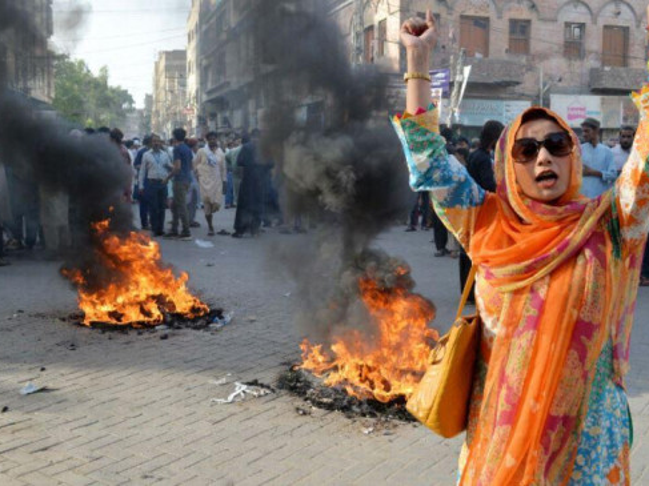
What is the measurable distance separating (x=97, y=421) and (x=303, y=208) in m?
2.70

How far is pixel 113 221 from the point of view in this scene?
8.24 meters

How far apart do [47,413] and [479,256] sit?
11.9 feet

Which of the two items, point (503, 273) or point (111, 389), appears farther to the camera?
point (111, 389)

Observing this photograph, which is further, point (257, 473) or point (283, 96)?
point (283, 96)

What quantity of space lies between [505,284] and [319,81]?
4.61 meters

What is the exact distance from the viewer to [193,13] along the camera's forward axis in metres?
7.94

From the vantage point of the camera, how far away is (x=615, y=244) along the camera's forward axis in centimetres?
202

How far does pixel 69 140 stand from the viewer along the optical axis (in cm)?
879

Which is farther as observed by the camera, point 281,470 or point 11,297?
point 11,297

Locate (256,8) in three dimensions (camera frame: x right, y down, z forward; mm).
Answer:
(-638, -2207, 6605)

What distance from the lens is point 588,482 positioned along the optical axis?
2.05 m

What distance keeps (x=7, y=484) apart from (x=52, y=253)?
8.36m

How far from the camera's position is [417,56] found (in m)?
2.30

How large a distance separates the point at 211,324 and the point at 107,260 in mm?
1504

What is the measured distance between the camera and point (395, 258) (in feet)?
18.2

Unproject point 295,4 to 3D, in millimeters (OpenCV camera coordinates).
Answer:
(-271, -2212, 6504)

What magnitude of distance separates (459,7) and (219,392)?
2706 centimetres

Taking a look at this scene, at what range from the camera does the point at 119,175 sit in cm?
904

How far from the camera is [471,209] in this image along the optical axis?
7.48 ft

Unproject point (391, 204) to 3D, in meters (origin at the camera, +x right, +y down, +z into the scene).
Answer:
(0.58, -0.33, 6.03)

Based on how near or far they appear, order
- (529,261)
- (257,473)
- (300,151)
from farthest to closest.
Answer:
(300,151)
(257,473)
(529,261)

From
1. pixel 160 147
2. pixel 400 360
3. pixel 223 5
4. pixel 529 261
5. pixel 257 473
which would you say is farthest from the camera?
pixel 160 147
